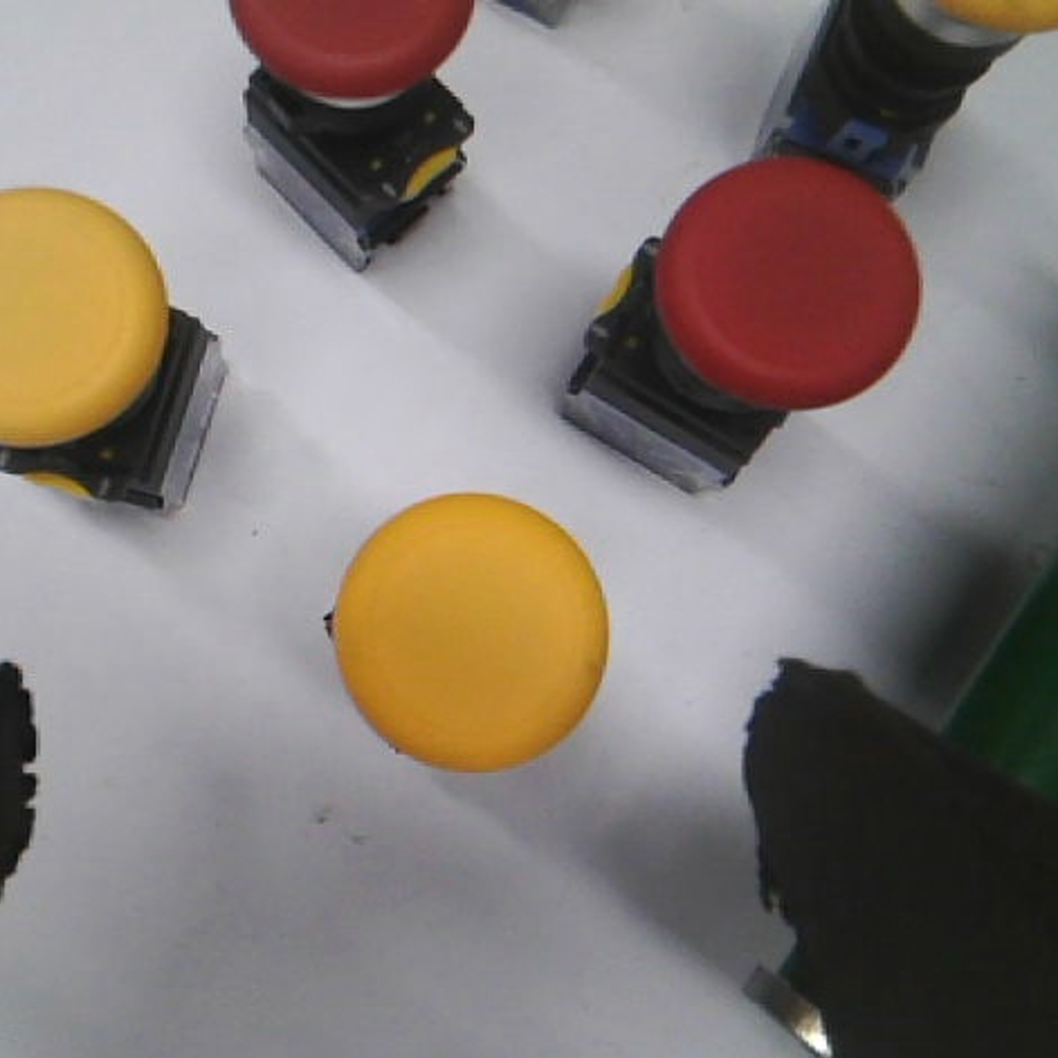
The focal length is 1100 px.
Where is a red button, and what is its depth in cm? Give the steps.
Position in the image: (787, 268)
Endpoints: (657, 283), (919, 283)
Span in pixels = 919 − 657 = 262 px
Physical span ≈ 3.8 cm
Distance = focal length × physical span ÷ span in pixels = 1100 × 3.8 ÷ 262 = 16.0 cm
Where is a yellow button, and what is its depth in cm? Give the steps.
Position in the image: (468, 627)
Endpoints: (333, 632), (607, 632)
Span in pixels = 607 − 333 = 274 px
Physical span ≈ 3.8 cm
Distance = focal length × physical span ÷ span in pixels = 1100 × 3.8 ÷ 274 = 15.3 cm
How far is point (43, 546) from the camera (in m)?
0.227
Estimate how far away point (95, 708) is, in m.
0.222
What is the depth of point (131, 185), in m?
0.241
